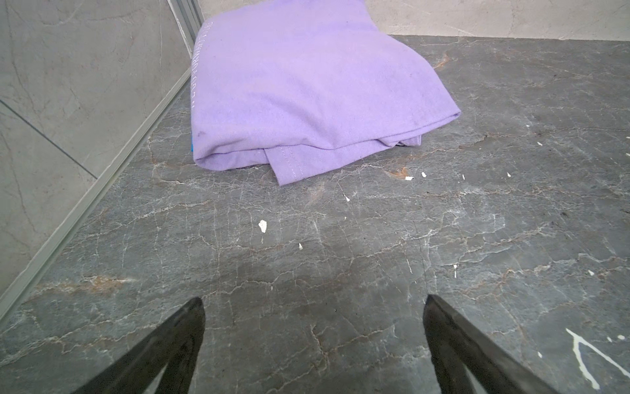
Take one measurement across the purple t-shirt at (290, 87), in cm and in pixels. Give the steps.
Physical size: about 21.4 cm
Edges: (191, 117), (414, 51)
Apparent size = sqrt((414 - 191)^2 + (117 - 51)^2) = 233 px
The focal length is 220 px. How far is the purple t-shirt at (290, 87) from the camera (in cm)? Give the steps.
Distance from the camera = focal length * physical size / apparent size = 220 * 21.4 / 233 = 20.2 cm
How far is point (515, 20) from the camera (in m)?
0.33
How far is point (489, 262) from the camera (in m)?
0.15
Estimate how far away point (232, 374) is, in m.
0.12
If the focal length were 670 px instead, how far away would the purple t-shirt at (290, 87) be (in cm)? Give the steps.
Distance from the camera = focal length * physical size / apparent size = 670 * 21.4 / 233 = 61.5 cm
